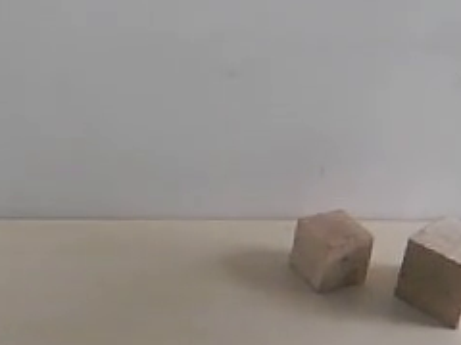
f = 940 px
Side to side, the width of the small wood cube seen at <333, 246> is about 0.055 metres.
